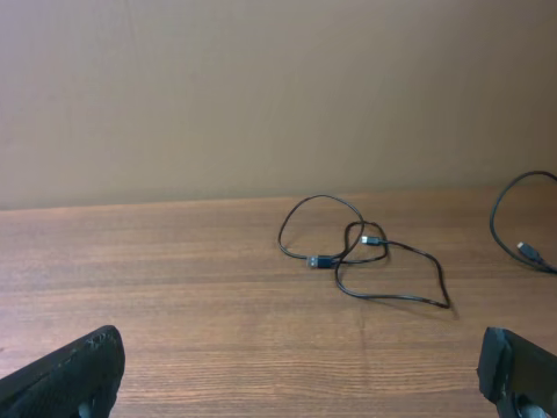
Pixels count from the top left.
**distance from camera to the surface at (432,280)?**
It's roughly 40.2 centimetres from the lens.

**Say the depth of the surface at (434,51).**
Its depth is about 53.9 centimetres.

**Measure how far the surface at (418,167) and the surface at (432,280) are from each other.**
roughly 26.9 centimetres

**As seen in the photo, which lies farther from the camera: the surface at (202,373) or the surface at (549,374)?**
The surface at (202,373) is further away.

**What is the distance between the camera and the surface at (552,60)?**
The depth is 53.1 centimetres.

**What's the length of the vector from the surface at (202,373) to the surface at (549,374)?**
Estimated: 29.7 centimetres.

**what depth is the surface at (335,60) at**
I'd estimate 55.4 centimetres.

